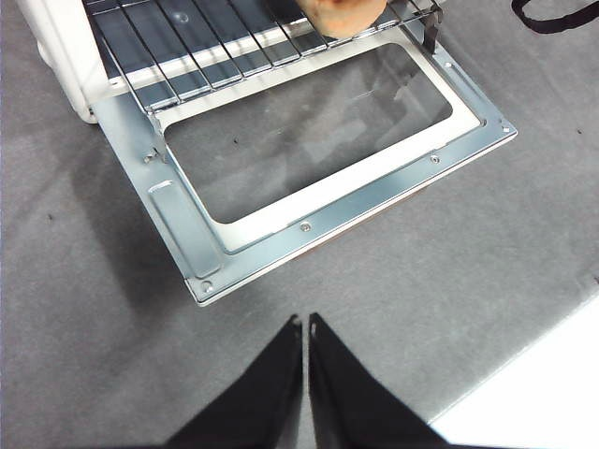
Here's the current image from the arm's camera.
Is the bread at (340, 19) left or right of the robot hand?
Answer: Right, judging by the image.
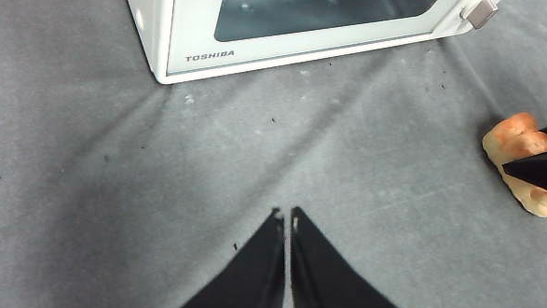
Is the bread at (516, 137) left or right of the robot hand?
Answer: Right, judging by the image.
